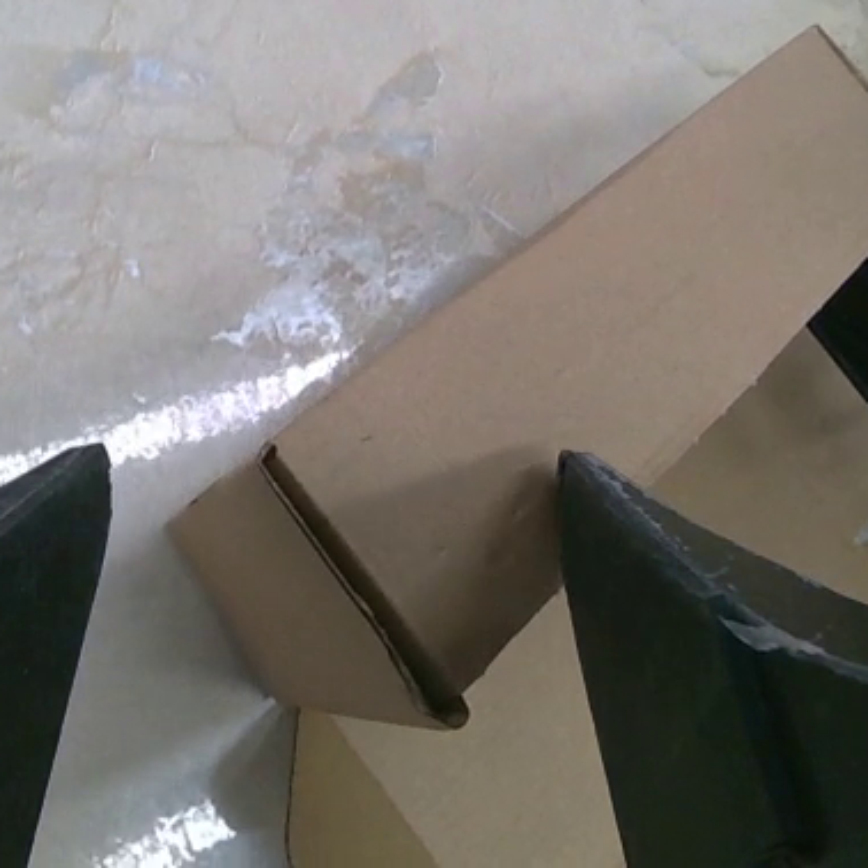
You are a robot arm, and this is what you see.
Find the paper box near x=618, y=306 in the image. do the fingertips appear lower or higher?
lower
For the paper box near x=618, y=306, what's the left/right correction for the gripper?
5.3 centimetres right
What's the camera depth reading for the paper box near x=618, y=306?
16.8 centimetres
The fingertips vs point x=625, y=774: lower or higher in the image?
higher
